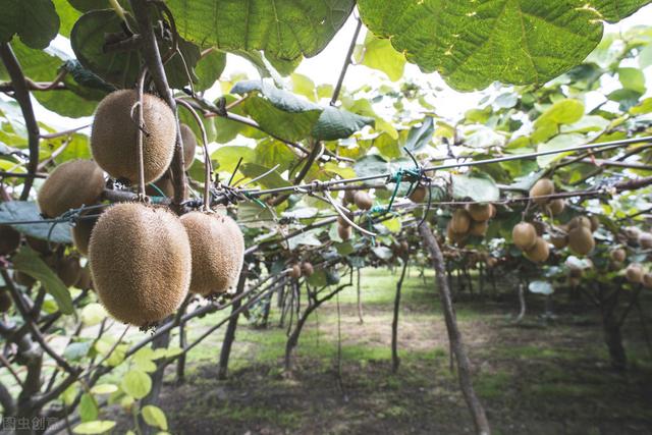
Q: The kiwifruit at column 140, row 263 width? Answer in centimeters. Round it.
A: 5 centimetres.
Q: How far off is the green leaf at column 278, row 110 from whoever took this picture? Answer in centimeters. Round it.
A: 42 centimetres.
Q: Please report the distance between the lens and the kiwifruit at column 140, row 263. Answer in centimeters. Round it.
A: 25 centimetres.
